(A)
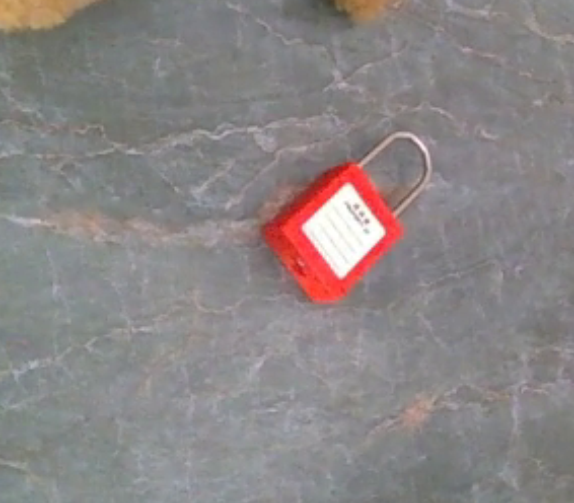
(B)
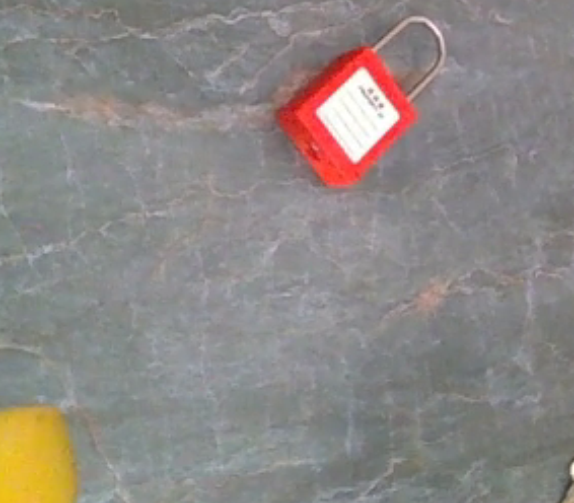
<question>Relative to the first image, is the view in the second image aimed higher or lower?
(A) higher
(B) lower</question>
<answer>B</answer>
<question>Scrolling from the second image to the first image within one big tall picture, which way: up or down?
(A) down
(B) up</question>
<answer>B</answer>
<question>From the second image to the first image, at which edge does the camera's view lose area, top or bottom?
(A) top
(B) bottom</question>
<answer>B</answer>
